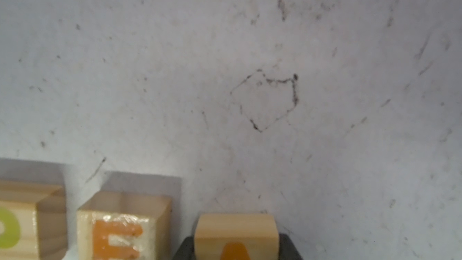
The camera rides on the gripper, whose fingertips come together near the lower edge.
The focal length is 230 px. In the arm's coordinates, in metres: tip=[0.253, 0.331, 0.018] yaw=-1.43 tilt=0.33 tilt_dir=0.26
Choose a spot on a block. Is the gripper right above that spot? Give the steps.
Block: pixel (9, 216)
Where the gripper would land: (235, 248)
Gap right in the image ≈ -0.079 m
Gap up in the image ≈ 0.019 m
Image right, in the arm's axes = (cos(yaw), sin(yaw)) = (cos(-1.43), sin(-1.43)) = (0.140, -0.990)
Image up, in the arm's axes = (-sin(yaw), cos(yaw)) = (0.990, 0.140)
Move = gap right * image right + gap up * image up = -0.079 * (0.140, -0.990) + 0.019 * (0.990, 0.140) = (0.008, 0.081) m
Target = tip + move = (0.253, 0.331) + (0.008, 0.081) = (0.261, 0.412) m
Length of the move = sqrt(0.008^2 + 0.081^2) = 0.081 m
Lined up (within 0.02 m)? 0.081 >= 0.02, so no
